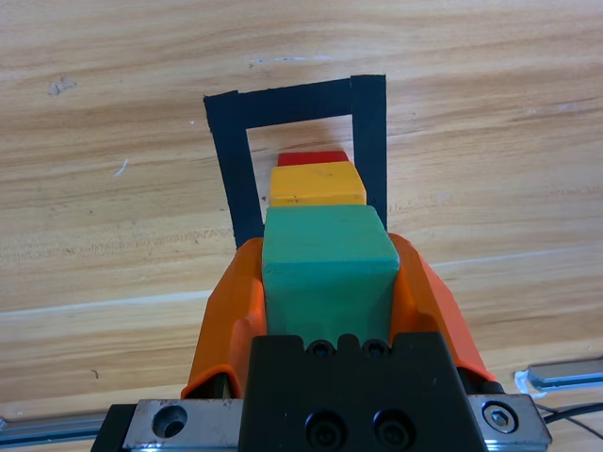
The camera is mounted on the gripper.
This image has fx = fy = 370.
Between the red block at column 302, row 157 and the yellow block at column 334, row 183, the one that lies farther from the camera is the red block.
